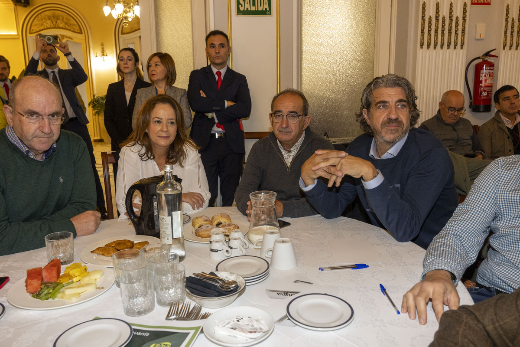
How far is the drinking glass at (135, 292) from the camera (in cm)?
96.9
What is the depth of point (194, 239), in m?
1.569
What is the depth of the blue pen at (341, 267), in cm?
121.8
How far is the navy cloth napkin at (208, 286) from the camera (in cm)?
99.1
